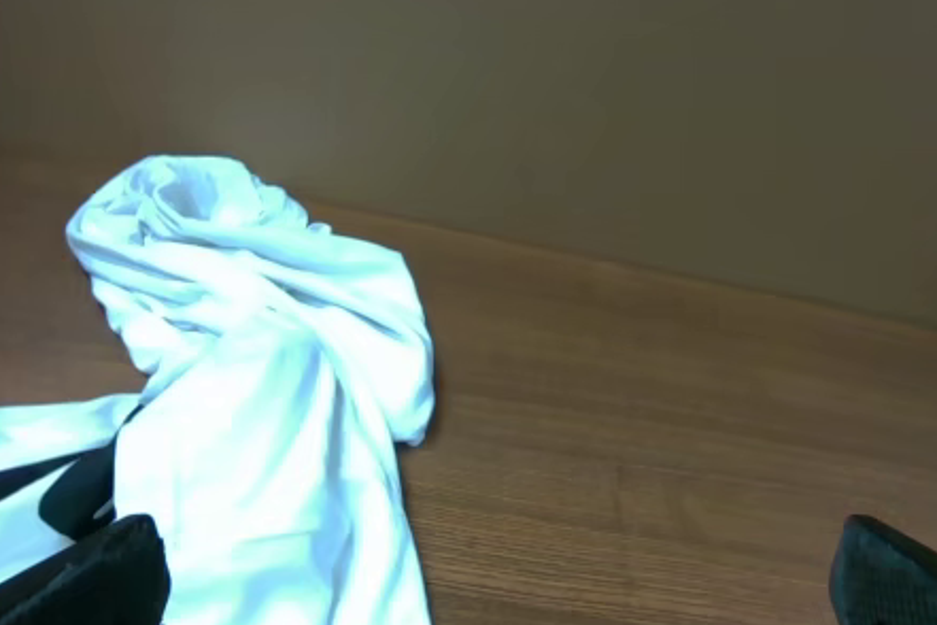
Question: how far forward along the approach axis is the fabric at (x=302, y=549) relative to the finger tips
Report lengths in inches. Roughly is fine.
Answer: About 5 inches along the axis.

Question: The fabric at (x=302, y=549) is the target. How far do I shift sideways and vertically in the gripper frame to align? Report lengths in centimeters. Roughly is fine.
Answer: It's 7 centimeters to the left and 12 centimeters down in the gripper's frame.

